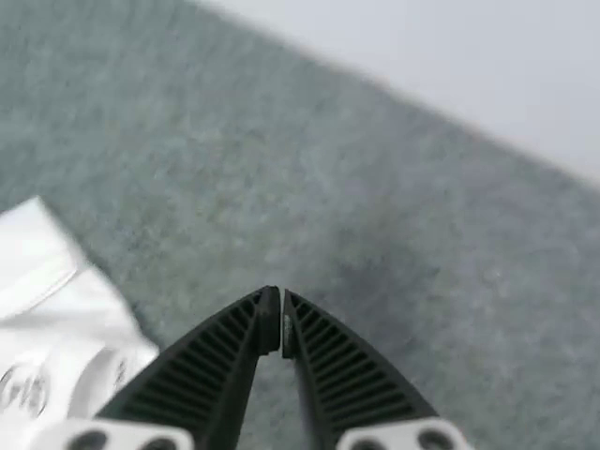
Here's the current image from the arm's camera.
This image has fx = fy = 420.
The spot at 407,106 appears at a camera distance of 370 millimeters.
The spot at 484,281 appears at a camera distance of 337 millimeters.
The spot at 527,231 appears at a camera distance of 368 millimeters.
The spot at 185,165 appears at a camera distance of 288 millimeters.
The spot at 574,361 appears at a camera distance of 341 millimeters.
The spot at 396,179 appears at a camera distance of 341 millimeters.
